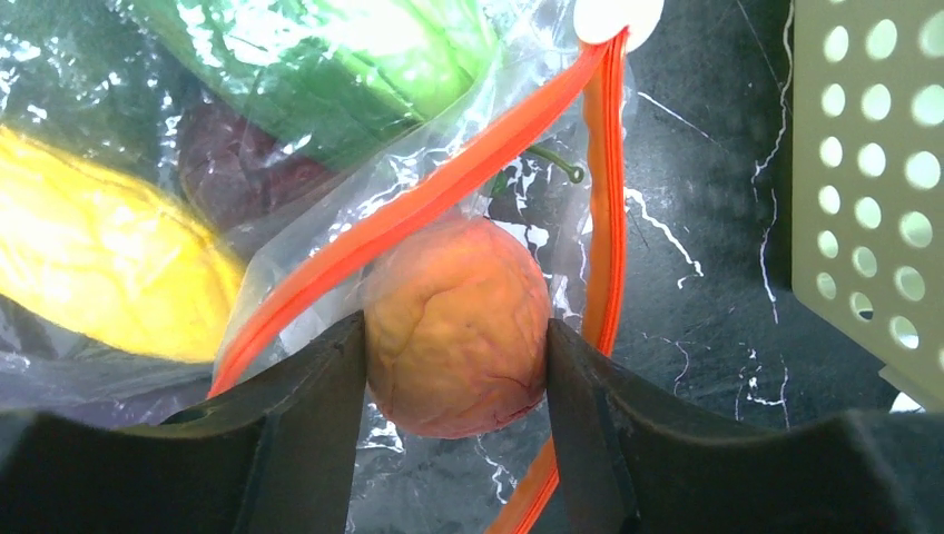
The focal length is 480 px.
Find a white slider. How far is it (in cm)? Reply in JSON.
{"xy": [601, 27], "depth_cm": 14.2}
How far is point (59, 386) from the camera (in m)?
0.129
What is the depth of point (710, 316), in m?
0.185
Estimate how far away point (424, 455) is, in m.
0.208
